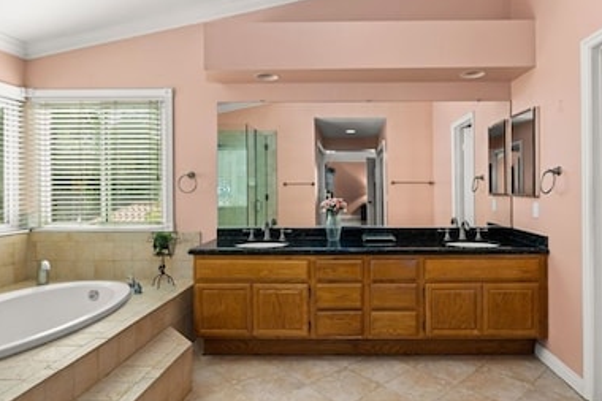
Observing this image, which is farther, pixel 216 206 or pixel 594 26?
pixel 216 206

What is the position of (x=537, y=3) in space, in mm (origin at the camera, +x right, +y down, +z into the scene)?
(1633, -1352, 2476)

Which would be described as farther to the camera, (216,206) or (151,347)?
(216,206)

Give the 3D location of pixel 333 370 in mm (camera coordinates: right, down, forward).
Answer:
(233, 1111, 2642)

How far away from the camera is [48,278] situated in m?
3.38

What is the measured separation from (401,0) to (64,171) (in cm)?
312

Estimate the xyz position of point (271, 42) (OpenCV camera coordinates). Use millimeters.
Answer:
(-191, -1133, 2810)

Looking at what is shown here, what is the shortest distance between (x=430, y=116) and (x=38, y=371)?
286 cm

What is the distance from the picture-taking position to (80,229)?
11.5 ft

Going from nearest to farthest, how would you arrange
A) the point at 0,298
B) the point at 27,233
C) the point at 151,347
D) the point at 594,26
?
1. the point at 594,26
2. the point at 151,347
3. the point at 0,298
4. the point at 27,233

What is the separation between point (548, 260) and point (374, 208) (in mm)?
1324

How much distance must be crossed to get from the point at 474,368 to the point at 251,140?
2.36 meters

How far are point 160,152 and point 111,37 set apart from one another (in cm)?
102

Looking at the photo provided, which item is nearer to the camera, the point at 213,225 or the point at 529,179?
the point at 529,179

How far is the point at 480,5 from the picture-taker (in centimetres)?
298

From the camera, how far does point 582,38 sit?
199cm

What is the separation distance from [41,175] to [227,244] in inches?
65.6

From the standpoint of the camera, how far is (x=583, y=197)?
203 cm

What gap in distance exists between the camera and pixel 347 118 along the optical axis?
3190 mm

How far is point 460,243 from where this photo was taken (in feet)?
9.81

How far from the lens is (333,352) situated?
286cm

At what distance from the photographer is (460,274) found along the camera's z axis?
2.64m

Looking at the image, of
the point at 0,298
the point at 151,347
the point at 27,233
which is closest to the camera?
the point at 151,347
